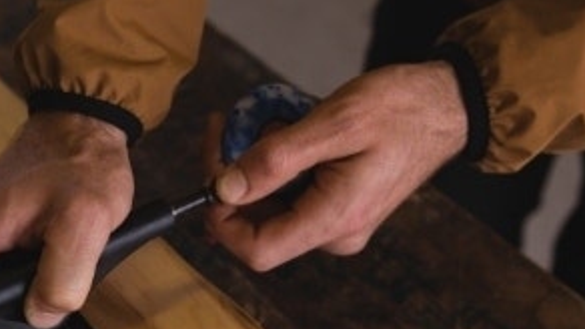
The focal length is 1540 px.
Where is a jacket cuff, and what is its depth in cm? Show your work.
Location: (469, 99)
Edges: (453, 43), (483, 155)
Span in the image = √((483 − 453)² + (155 − 43)²) = 116 px
Physical span ≈ 6.5 cm
Depth = focal length × physical span / span in the image = 1540 × 6.5 / 116 = 86.3 cm
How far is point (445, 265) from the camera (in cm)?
101.3
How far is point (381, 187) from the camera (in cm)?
87.9
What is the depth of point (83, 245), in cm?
85.1
